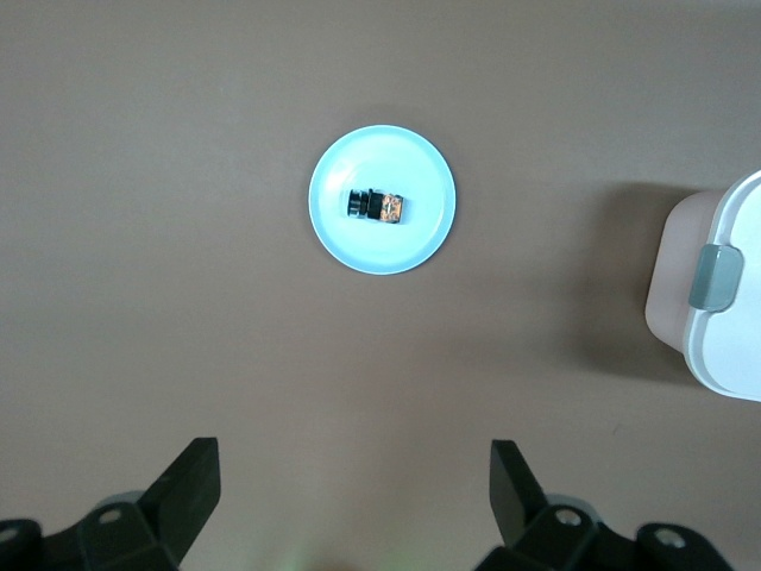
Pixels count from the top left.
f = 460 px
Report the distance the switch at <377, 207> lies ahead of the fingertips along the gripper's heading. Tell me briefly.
Around 16.6 inches to go.
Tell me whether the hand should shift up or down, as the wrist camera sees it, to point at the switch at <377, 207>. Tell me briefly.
Up, toward the switch at <377, 207>.
